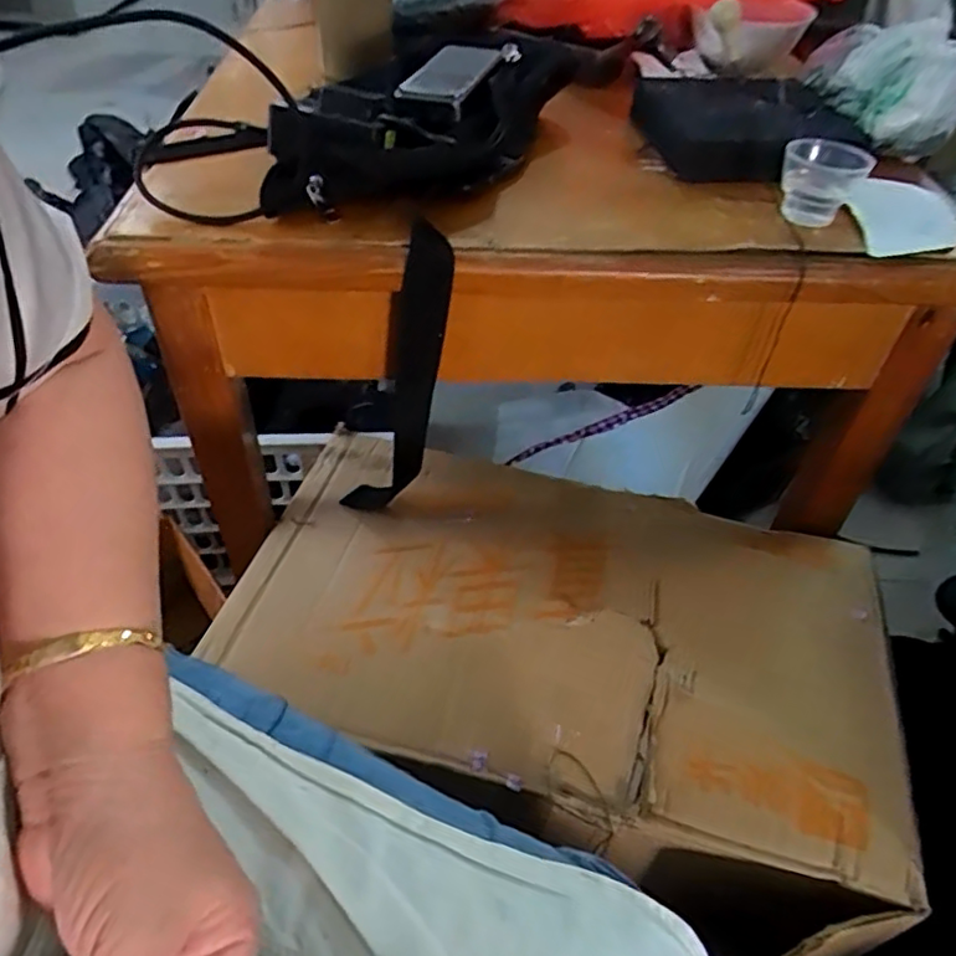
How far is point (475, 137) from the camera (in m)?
0.521
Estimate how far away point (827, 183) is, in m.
0.476
